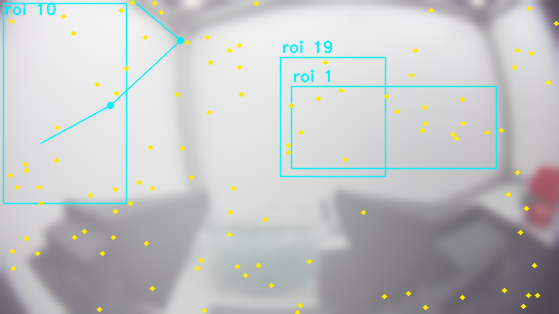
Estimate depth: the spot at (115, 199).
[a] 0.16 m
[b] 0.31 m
b
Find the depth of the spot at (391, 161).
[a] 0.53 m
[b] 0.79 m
a
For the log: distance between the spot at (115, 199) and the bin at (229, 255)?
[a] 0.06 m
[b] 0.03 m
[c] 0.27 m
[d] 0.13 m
c
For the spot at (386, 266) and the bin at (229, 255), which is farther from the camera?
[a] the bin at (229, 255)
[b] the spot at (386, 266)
a
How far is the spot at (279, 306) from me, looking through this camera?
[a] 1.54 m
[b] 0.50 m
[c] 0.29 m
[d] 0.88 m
c
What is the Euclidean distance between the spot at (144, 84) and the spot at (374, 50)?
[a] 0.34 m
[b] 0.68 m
b
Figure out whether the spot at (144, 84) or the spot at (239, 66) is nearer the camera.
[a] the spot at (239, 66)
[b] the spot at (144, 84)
b
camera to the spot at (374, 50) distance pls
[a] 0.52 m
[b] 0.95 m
a
